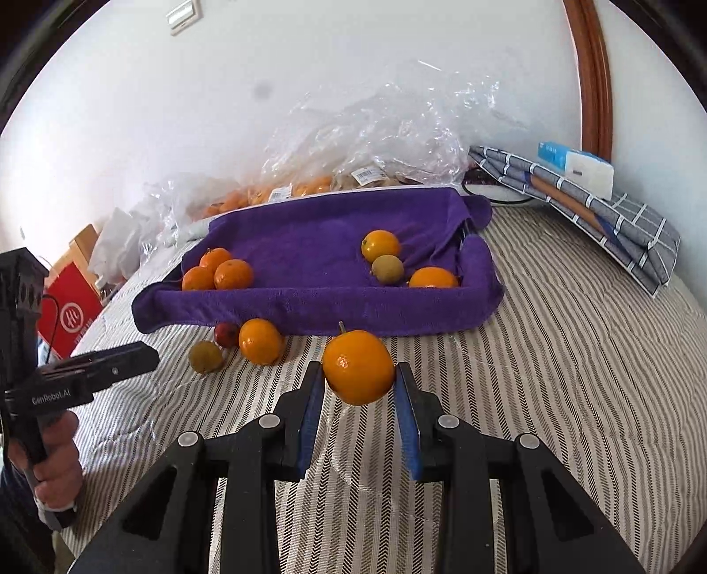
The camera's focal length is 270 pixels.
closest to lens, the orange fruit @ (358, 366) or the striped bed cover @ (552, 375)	orange fruit
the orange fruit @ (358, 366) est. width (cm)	3
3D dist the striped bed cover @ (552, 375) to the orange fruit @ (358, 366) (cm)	13
